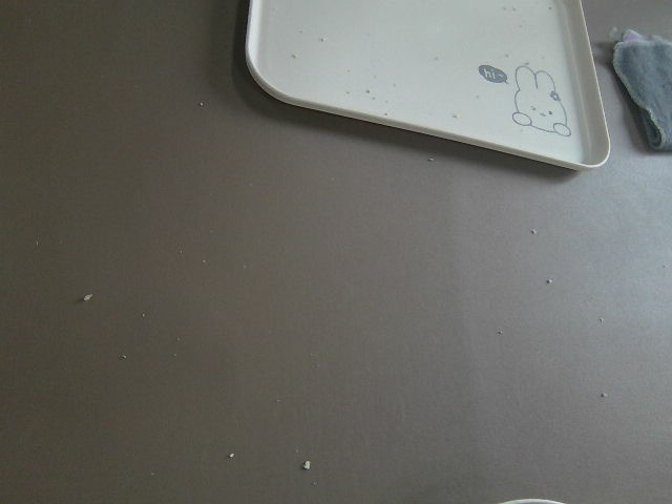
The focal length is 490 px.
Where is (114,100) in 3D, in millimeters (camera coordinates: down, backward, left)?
(-91, -288, 131)

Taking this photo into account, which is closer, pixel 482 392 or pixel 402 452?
pixel 402 452

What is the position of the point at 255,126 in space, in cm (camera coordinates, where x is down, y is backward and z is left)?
(-8.3, -31.5, 5.2)

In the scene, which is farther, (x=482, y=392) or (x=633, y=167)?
(x=633, y=167)

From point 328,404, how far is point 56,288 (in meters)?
0.15

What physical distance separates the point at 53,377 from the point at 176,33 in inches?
8.72

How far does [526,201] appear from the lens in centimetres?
37.6

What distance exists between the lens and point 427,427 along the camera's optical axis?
11.46 inches

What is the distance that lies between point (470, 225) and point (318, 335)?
0.466 feet

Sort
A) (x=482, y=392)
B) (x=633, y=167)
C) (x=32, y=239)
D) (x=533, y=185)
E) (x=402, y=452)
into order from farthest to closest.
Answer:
1. (x=633, y=167)
2. (x=533, y=185)
3. (x=482, y=392)
4. (x=402, y=452)
5. (x=32, y=239)

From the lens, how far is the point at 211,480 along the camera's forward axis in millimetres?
243

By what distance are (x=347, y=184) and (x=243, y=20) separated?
136mm

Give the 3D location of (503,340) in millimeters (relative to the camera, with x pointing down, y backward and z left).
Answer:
(58, -329, -112)

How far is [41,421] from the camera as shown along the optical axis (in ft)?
0.74

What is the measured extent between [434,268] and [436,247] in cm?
1.6

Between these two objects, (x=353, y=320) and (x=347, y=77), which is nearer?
(x=353, y=320)

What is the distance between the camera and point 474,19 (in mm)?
420

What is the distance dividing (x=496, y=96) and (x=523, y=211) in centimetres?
10.1

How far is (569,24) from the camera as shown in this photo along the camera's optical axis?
464 millimetres

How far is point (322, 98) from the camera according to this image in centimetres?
33.8

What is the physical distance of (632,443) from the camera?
0.34 meters

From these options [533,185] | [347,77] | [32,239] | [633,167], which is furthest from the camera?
[633,167]

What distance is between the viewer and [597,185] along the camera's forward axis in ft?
1.34
